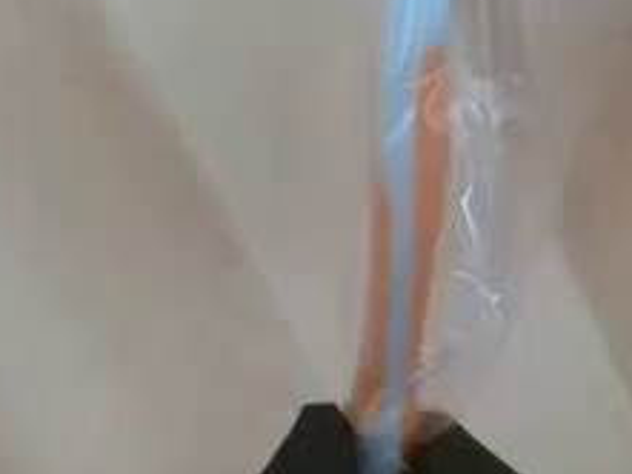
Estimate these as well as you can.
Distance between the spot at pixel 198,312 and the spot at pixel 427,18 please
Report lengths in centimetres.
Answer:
Looks like 6 cm.
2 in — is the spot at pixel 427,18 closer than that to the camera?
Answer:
No.
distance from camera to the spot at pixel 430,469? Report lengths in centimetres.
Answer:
Depth: 9 cm.
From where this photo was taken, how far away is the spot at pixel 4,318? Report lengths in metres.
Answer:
I'd say 0.14 m.
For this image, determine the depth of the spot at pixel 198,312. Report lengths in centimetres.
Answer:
15 cm or so.
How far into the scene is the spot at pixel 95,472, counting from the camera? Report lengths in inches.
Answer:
It's about 6 in away.
